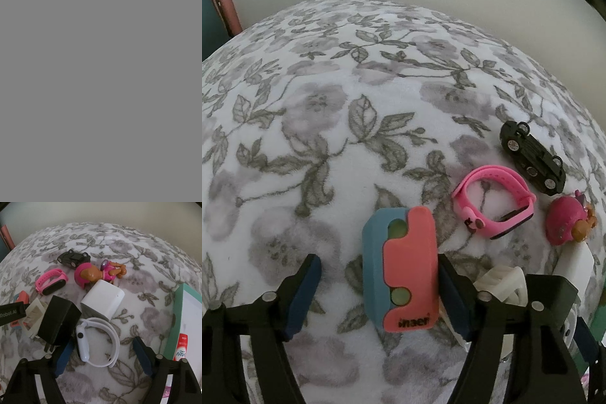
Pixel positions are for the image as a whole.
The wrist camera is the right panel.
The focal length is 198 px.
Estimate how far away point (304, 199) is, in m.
0.134
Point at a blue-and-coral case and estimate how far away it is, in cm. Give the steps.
Position in the image: (401, 272)
Endpoints: (362, 270), (438, 269)
Size in pixels = √((438 − 362)² + (270 − 269)²) = 76 px
Actual size ≈ 4.1 cm
Depth = focal length × actual size ÷ size in pixels = 198 × 4.1 ÷ 76 = 10.7 cm
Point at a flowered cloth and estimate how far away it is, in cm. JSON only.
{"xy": [318, 121], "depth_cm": 15.4}
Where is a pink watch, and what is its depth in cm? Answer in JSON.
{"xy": [493, 204], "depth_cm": 13.1}
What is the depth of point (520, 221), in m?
0.108
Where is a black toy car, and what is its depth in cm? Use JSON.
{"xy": [532, 158], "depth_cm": 11.7}
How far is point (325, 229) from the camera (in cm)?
12.8
